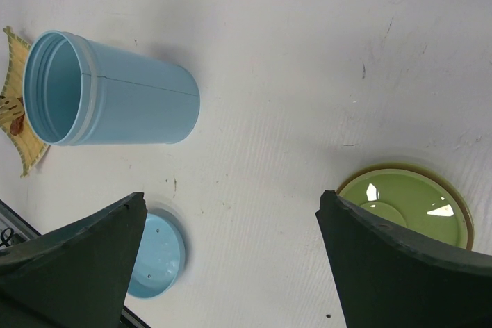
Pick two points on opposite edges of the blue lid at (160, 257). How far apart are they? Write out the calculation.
Physical size: about 10.4 cm
Endpoints: (150, 298), (170, 222)
Size in pixels = sqrt((170 - 150)^2 + (298 - 222)^2) = 79 px
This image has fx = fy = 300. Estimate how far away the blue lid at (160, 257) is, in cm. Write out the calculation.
Distance = focal length * physical size / size in pixels = 300 * 10.4 / 79 = 39.5 cm
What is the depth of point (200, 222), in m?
0.388
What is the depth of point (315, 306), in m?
0.311
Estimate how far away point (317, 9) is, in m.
0.291
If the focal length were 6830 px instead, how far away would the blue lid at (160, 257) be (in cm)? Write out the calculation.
Distance = focal length * physical size / size in pixels = 6830 * 10.4 / 79 = 899.1 cm
